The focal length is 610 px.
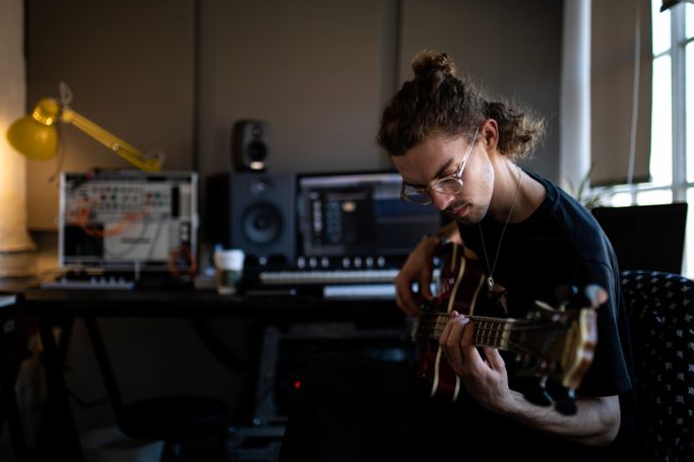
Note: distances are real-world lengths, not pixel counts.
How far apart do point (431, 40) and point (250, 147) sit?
3.32 feet

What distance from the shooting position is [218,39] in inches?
112

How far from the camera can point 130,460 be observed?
2168 mm

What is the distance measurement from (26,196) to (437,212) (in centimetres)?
185

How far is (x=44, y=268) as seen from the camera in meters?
2.79

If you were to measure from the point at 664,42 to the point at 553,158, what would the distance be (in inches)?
28.7

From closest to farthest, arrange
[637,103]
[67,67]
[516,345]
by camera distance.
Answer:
1. [516,345]
2. [637,103]
3. [67,67]

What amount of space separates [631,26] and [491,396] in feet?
5.99

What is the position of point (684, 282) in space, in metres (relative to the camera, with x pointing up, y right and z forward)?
(-0.10, 0.66, 1.19)

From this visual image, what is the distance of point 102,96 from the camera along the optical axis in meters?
2.79

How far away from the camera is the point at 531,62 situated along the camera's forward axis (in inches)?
114

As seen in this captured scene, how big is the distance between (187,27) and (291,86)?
554 millimetres

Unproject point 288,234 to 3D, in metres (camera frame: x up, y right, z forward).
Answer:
(-0.01, -0.25, 2.55)

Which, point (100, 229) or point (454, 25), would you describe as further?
point (454, 25)

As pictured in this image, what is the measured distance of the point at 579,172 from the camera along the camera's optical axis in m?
2.66

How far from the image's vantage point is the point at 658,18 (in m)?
2.20

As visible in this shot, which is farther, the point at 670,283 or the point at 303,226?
the point at 303,226

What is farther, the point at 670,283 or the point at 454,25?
the point at 454,25

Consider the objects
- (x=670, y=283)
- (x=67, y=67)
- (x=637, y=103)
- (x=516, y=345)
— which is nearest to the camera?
(x=516, y=345)

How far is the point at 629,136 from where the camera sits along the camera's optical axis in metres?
2.30

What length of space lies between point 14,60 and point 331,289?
5.83ft

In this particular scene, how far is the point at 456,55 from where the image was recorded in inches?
113

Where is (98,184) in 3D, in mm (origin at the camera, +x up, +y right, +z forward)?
(189, -1008, 2440)
